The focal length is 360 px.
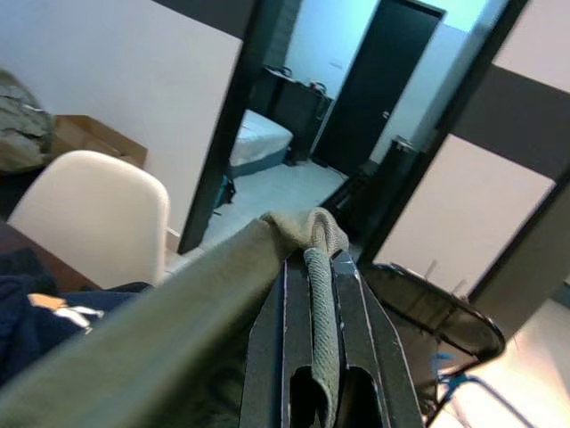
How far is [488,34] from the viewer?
3.407 ft

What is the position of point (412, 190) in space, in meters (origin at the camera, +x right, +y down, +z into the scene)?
(0.434, -0.071, 1.242)

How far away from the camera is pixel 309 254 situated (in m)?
0.09

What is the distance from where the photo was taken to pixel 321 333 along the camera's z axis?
0.226 feet

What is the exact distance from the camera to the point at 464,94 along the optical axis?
110.2cm

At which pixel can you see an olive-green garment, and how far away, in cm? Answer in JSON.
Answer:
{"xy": [178, 330], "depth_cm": 9.3}

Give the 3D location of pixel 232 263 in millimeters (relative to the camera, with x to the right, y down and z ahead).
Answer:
(-15, 14, 99)

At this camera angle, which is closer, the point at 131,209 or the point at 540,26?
the point at 131,209

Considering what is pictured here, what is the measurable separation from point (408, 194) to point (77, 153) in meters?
1.00

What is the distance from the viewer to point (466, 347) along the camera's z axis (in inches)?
37.35

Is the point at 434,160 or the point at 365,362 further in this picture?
the point at 434,160

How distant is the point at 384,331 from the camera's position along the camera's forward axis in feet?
0.23

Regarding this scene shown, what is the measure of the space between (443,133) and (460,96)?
0.383ft

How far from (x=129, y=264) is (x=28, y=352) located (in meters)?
0.36

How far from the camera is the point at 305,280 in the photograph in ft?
0.27

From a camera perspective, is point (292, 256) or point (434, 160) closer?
point (292, 256)

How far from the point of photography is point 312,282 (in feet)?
0.26

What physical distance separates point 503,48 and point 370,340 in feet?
4.07
